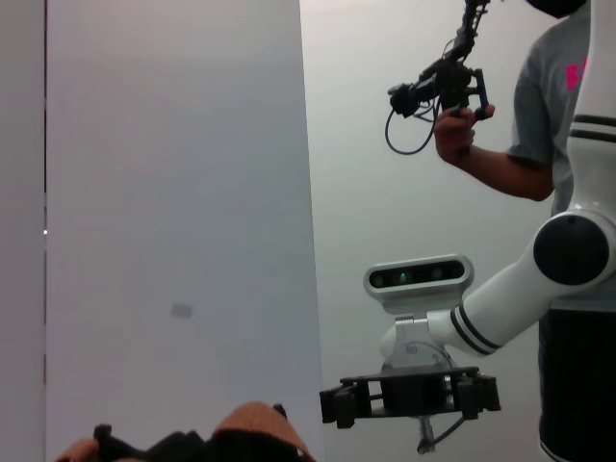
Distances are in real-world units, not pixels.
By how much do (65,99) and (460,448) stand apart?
168.0 cm

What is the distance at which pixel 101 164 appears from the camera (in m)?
0.87

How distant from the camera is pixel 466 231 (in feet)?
6.75

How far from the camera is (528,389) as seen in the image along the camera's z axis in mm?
1996

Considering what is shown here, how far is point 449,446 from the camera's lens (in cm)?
197.8

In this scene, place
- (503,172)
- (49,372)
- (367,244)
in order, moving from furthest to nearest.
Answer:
(367,244)
(503,172)
(49,372)

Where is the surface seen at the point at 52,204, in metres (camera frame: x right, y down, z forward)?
(-0.360, -0.042, 0.855)

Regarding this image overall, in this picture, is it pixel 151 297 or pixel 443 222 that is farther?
pixel 443 222

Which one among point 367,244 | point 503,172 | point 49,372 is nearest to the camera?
point 49,372

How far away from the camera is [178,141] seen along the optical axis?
87.7 centimetres

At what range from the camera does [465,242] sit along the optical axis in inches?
80.81

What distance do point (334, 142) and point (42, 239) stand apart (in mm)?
1402

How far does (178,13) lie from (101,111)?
0.19 m

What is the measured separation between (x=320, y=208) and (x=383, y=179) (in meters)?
0.25

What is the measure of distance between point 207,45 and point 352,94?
1.31 meters

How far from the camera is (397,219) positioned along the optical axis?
2064 millimetres

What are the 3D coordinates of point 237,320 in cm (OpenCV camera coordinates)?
(-9.3, 12.7, 85.2)

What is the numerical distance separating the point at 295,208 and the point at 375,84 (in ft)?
4.62

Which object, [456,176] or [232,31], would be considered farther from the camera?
[456,176]

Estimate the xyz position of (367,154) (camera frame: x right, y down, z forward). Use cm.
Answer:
(23.5, -28.5, 210.3)

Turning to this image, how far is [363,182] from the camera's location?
208.5 centimetres

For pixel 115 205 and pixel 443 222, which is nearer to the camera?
pixel 115 205

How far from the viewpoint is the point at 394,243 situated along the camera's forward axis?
2054 millimetres
